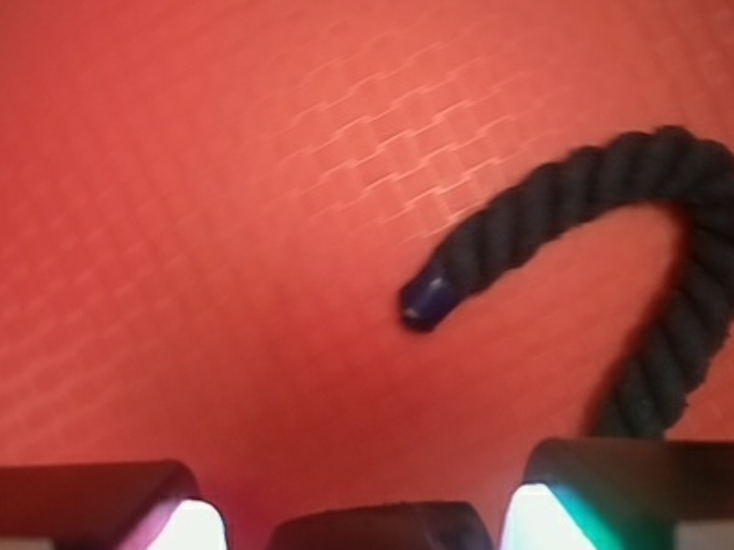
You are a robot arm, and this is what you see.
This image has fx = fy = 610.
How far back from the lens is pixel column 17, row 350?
approx. 16.6cm

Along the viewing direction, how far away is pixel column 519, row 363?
approx. 16.5cm

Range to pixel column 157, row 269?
approx. 16.4cm

